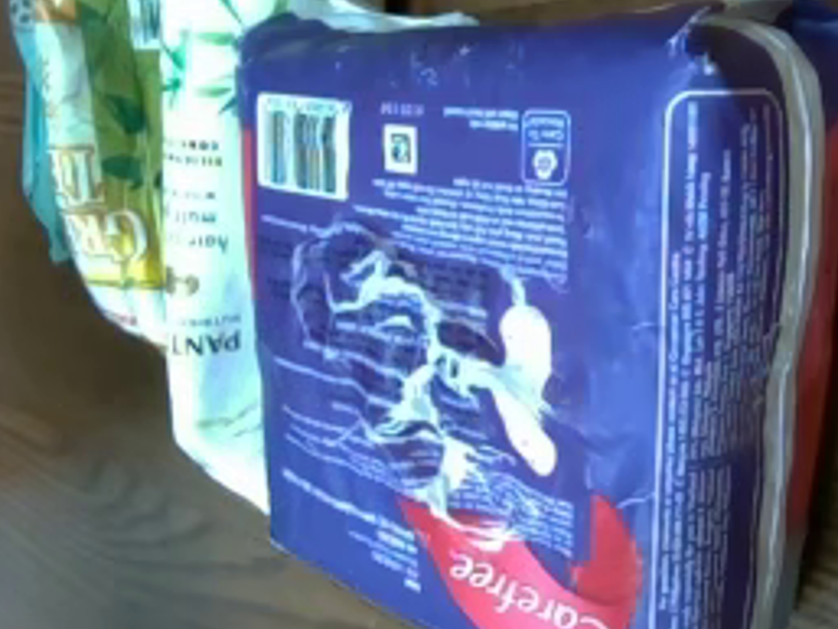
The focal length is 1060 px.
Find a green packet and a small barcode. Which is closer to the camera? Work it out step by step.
Green packet: pixel (96, 60), depth ≈ 28.7 cm
Small barcode: pixel (304, 141), depth ≈ 20.6 cm
Compare the depths: 20.6 < 28.7
Answer: small barcode
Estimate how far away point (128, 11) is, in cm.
28.5
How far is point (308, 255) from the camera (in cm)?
21.4
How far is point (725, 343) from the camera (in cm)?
16.2
